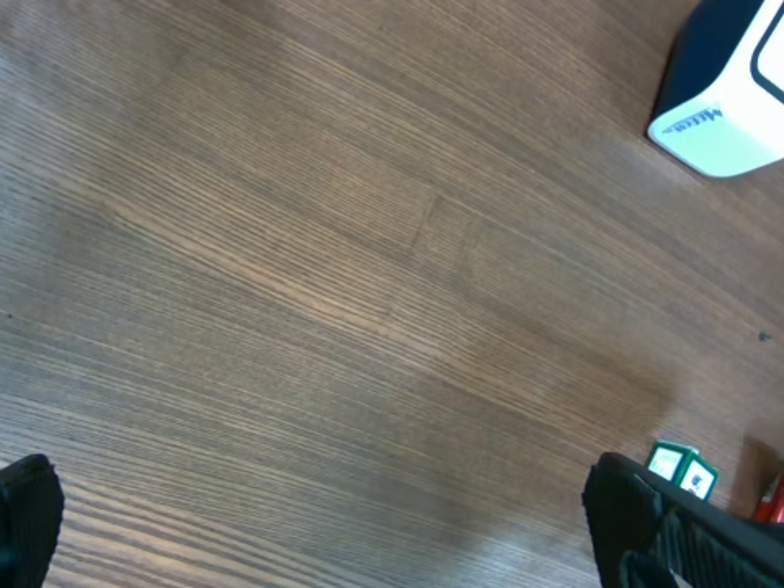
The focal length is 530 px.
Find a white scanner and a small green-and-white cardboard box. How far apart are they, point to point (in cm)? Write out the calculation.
White scanner: pixel (758, 57), depth ≈ 32.6 cm
Small green-and-white cardboard box: pixel (678, 466), depth ≈ 36.8 cm
Difference across the image ≈ 26.8 cm
Depth difference = 36.8 − 32.6 = 4.2 cm
Total distance = √(difference across the image² + depth difference²) = √(26.8² + 4.2²) = 27.1 cm
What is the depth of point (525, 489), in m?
0.34
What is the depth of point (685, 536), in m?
0.07
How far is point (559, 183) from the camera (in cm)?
35.6
